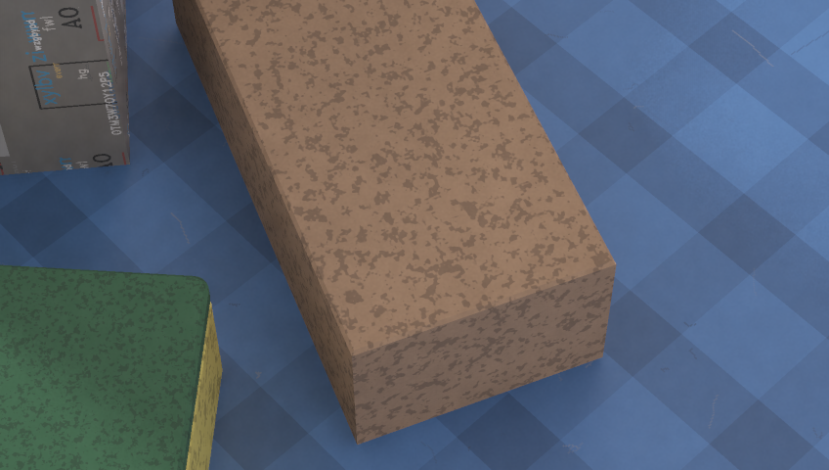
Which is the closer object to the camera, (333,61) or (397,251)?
(397,251)

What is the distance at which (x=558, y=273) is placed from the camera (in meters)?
0.432

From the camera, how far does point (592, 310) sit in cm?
44.8

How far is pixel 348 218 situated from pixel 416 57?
0.047 meters

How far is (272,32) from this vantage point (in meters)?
0.469

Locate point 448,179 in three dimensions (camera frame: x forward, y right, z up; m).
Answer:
(0.446, 0.007, 0.012)

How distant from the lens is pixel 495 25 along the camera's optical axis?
52.3 cm

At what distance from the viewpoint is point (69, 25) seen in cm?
45.2

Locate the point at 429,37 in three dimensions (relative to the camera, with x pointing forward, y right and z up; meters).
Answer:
(0.468, 0.004, 0.045)

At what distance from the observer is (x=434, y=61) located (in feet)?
1.522

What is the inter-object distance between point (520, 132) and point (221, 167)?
85 millimetres

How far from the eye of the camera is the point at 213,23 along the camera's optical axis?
1.543ft

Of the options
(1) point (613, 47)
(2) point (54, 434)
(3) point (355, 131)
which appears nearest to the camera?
(2) point (54, 434)

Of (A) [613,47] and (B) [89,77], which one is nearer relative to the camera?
(B) [89,77]

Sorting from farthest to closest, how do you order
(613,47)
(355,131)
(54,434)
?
1. (613,47)
2. (355,131)
3. (54,434)

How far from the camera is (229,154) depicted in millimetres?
501

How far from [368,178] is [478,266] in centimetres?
3.3

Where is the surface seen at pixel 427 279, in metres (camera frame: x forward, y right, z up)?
(0.432, 0.003, -0.009)

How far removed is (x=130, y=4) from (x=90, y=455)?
155mm

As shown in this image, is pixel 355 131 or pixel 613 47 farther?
pixel 613 47

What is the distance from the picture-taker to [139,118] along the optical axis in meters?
0.507

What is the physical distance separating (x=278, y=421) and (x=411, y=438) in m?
0.030
